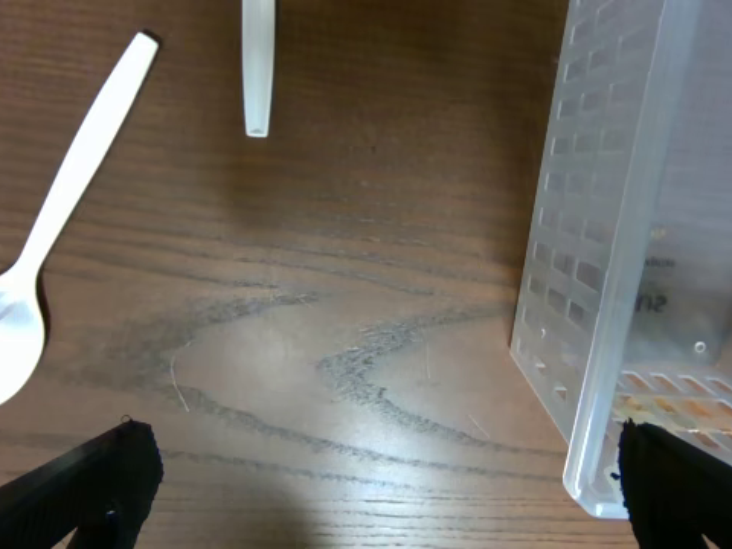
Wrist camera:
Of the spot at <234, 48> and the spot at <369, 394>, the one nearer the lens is the spot at <234, 48>.
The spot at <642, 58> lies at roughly 11.9 centimetres from the camera.
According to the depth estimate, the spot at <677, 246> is 21.0 centimetres from the camera.
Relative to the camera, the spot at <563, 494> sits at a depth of 23.5 centimetres.
